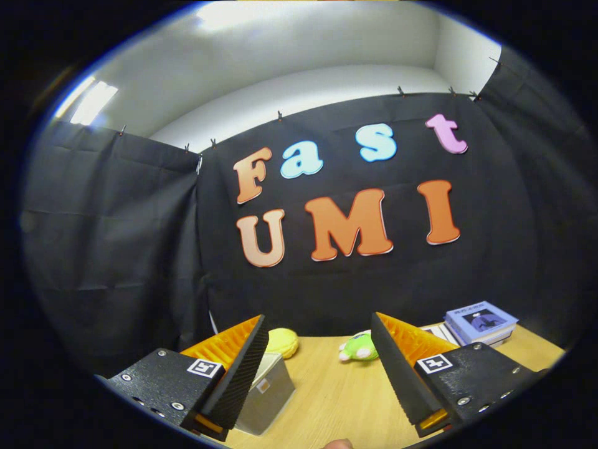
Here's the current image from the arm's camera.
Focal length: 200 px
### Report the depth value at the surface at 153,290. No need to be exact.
30 in

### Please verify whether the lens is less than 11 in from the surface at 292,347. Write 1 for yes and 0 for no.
0

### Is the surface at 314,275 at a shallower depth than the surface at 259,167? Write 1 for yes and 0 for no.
1

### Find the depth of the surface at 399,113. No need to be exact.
36 in

